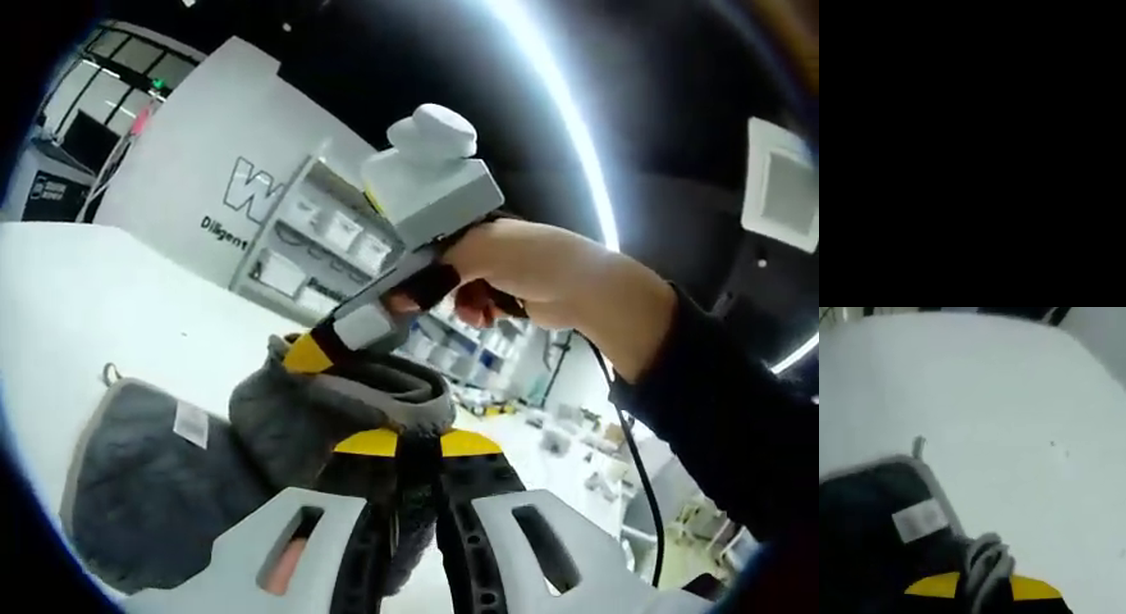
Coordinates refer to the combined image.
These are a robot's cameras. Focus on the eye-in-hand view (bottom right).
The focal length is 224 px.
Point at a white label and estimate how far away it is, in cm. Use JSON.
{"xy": [919, 522], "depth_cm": 20.2}
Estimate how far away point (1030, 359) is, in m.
0.495
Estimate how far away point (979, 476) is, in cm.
28.8
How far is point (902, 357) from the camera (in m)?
0.354
